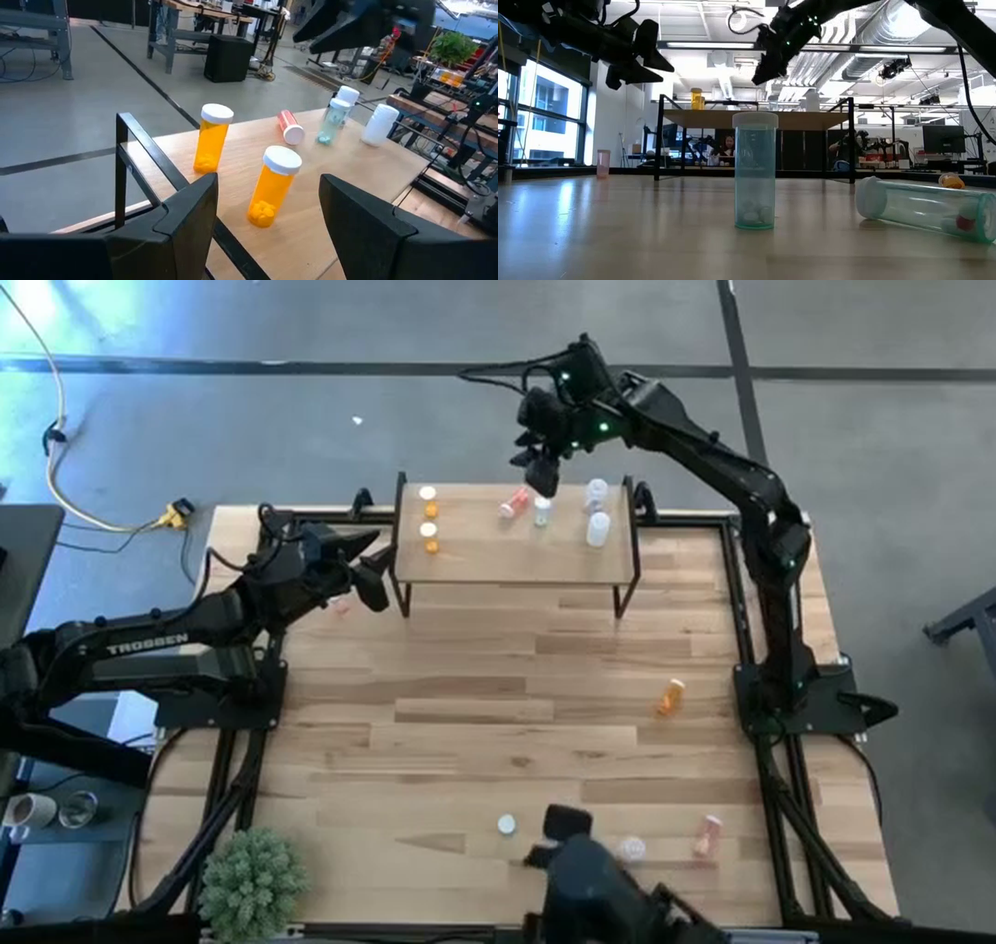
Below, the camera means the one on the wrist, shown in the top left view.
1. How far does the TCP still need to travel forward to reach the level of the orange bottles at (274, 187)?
6.0 cm
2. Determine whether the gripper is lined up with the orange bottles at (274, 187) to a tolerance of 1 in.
no
